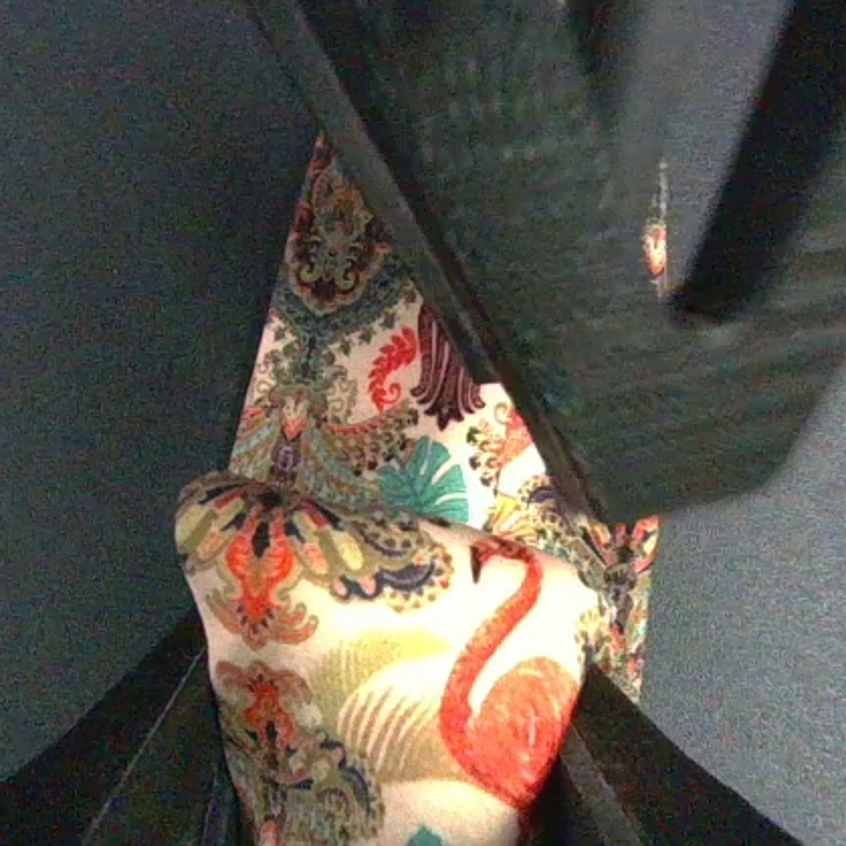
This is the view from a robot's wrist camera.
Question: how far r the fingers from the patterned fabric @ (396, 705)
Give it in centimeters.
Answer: 3.2 centimeters

